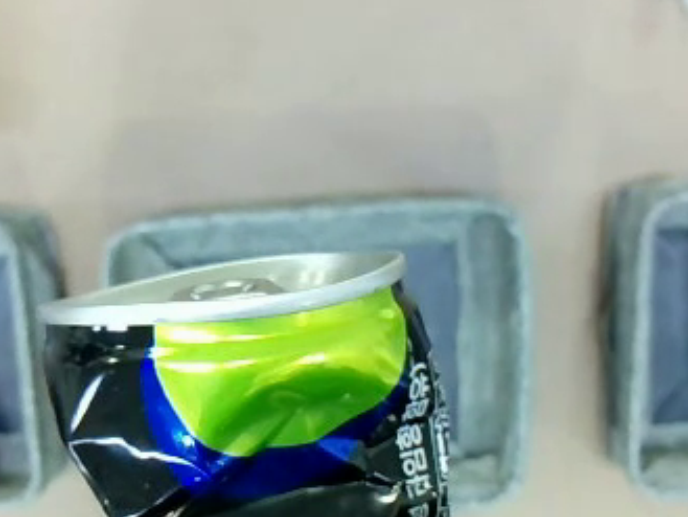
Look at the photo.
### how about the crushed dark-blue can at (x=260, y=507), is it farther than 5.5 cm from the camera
Yes.

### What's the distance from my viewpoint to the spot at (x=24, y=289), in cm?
51.5 cm.

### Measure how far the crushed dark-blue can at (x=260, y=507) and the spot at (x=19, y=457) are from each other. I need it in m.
0.586 m.

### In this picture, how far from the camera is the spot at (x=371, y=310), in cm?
9.2 cm.

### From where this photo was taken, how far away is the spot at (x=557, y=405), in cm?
59.4 cm.

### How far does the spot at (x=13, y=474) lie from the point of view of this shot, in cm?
58.8 cm.

